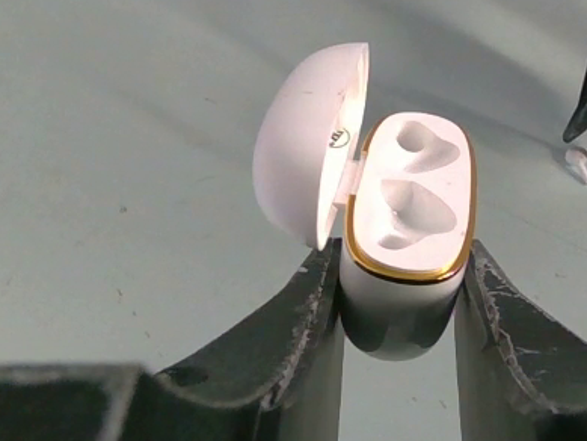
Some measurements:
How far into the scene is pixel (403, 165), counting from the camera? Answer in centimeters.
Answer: 13
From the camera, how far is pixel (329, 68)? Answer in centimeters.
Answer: 12
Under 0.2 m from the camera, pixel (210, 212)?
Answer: no
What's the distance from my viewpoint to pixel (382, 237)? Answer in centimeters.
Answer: 11
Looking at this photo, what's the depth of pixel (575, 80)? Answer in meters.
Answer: 0.53
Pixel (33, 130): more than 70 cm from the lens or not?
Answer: no
